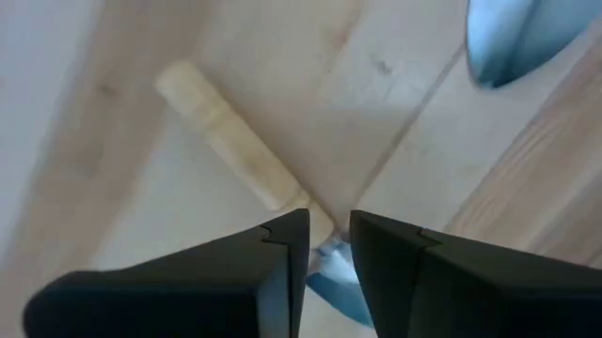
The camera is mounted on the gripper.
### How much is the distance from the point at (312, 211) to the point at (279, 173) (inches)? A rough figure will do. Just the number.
1

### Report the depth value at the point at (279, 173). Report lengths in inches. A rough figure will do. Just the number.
5

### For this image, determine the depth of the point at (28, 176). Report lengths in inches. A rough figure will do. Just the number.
5

